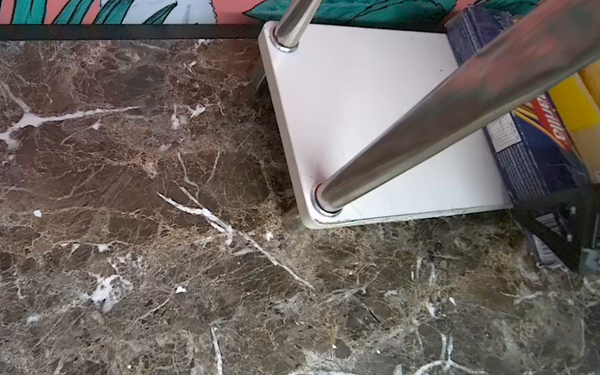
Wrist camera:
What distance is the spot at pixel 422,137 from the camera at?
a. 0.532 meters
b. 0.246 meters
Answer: b
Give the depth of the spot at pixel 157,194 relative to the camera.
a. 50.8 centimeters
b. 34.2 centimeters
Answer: b
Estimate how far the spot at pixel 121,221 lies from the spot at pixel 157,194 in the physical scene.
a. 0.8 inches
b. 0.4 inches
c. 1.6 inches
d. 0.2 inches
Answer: c
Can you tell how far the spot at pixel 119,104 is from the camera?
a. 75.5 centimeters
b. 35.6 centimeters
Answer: b
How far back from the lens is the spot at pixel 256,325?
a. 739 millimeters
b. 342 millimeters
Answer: b
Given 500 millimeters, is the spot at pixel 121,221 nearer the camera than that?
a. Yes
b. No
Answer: a
